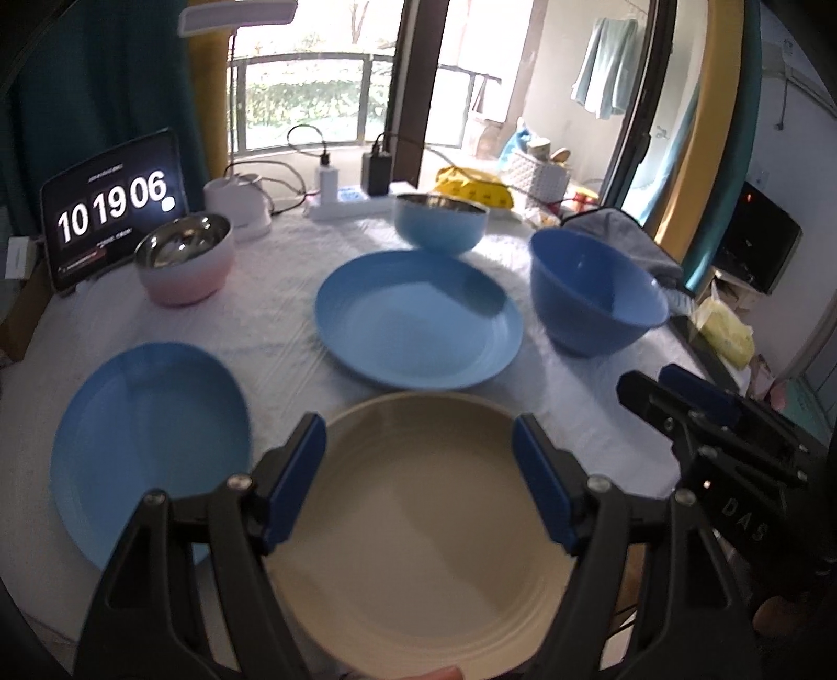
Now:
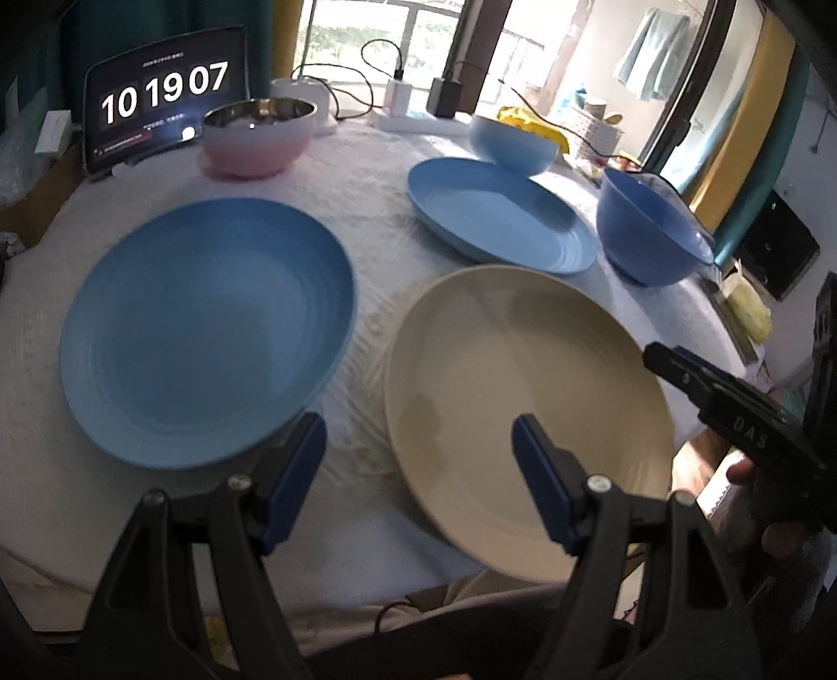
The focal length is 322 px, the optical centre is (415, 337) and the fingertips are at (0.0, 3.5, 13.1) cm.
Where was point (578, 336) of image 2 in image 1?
[487, 451]
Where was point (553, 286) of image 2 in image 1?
[454, 405]
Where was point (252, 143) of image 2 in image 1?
[177, 279]
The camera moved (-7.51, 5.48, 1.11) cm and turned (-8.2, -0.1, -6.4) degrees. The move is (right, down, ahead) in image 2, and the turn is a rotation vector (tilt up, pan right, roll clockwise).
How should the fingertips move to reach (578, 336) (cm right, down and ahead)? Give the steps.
In image 1: (487, 451)
Lens distortion: too large to triangulate
Estimated depth ≈ 21.3 cm
Right of the camera ≈ 11.9 cm
Down from the camera ≈ -0.1 cm
From the fingertips = (right, down, depth) − fingertips = (11.9, -0.1, 21.3) − (0.0, 3.5, 13.1) = (11.9, -3.6, 8.2) cm
Would closing now pinch that exact spot? no
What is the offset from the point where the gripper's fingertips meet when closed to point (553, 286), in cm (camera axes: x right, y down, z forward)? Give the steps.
In image 1: (454, 405)
Lens distortion: too large to triangulate
Estimated depth ≈ 21.5 cm
Right of the camera ≈ 9.9 cm
Down from the camera ≈ -3.7 cm
From the fingertips = (right, down, depth) − fingertips = (9.9, -3.7, 21.5) − (0.0, 3.5, 13.1) = (9.9, -7.2, 8.4) cm
Would closing now pinch that exact spot? no
